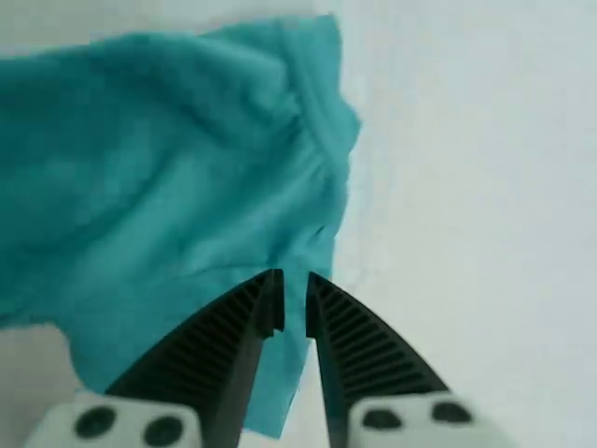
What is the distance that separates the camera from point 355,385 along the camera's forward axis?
8.6 centimetres

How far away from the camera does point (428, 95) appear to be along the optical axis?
0.187 meters

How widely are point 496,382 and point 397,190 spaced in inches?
4.92

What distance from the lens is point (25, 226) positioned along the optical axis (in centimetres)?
20.0

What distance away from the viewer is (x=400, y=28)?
7.02 inches

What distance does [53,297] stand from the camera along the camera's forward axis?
0.689ft

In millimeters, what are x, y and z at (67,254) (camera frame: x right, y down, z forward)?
(-116, 14, 204)

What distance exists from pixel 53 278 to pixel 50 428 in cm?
16.1

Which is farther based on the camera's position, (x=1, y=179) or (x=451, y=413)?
(x=1, y=179)

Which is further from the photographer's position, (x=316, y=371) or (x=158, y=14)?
(x=316, y=371)

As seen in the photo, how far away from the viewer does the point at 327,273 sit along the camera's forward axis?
209mm

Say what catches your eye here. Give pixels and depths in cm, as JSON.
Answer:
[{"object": "teal shirt", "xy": [167, 167], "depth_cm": 19.1}]

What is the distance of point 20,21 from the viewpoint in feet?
0.582

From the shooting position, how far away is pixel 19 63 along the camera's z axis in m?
0.181

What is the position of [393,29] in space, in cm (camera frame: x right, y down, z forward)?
(3.6, -8.2, 17.8)

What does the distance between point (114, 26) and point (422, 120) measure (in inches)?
5.46

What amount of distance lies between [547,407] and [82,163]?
0.278 metres

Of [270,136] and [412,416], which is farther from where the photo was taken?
[270,136]
